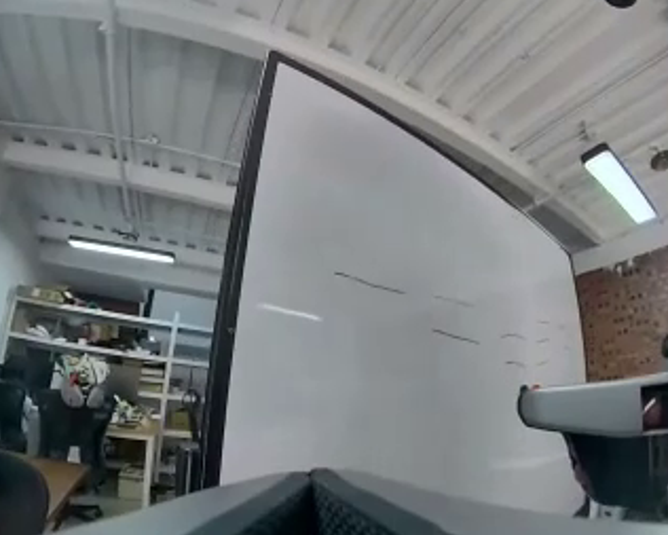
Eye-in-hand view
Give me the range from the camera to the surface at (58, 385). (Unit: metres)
1.63
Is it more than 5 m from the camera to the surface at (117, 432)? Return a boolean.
false
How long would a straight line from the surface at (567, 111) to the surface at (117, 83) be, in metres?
3.17
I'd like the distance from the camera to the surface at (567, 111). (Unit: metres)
1.99
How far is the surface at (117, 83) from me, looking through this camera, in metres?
1.81
